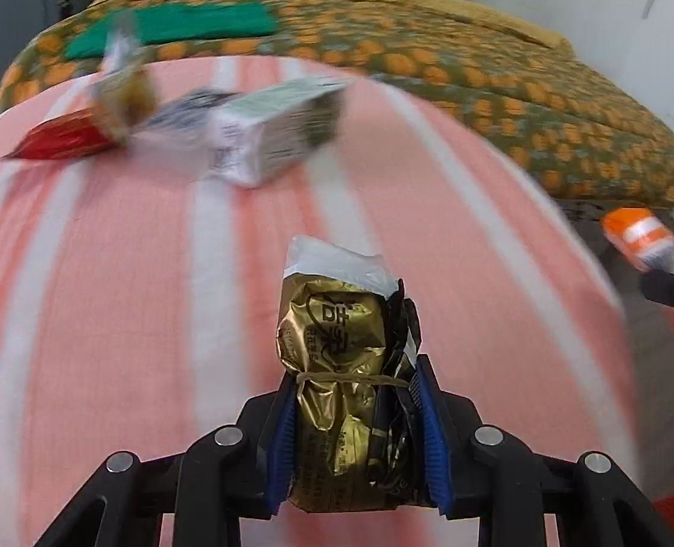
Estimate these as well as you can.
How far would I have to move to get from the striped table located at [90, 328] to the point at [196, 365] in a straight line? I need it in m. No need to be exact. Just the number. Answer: 0.06
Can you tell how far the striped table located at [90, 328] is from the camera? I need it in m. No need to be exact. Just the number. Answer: 0.15
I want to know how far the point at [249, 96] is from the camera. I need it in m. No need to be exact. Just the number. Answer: 0.22
